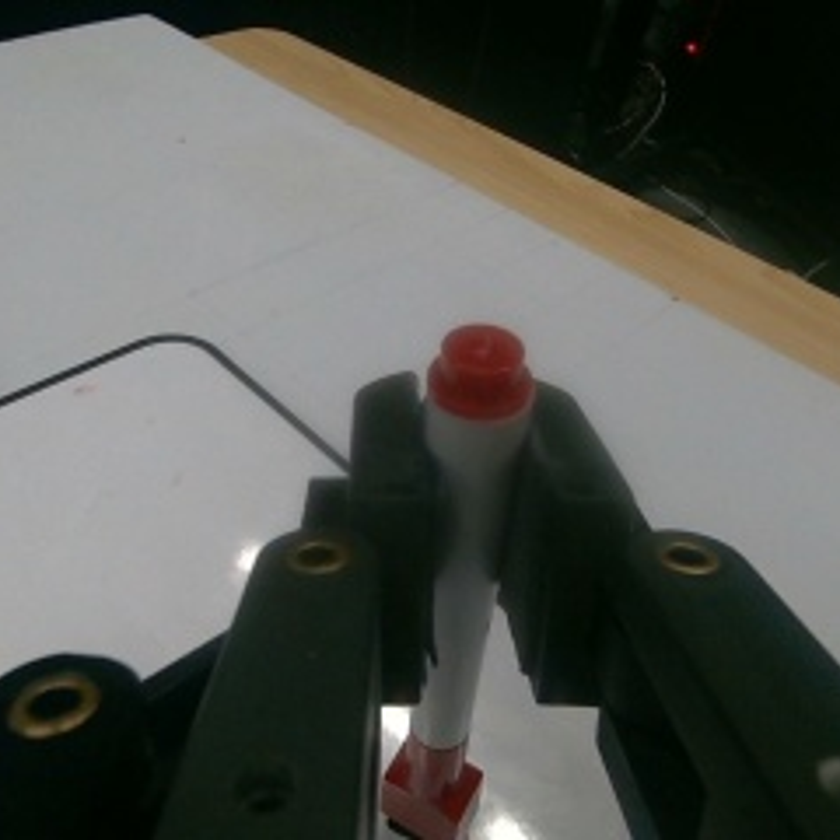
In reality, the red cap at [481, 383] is 11mm wide.
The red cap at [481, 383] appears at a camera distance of 82mm.
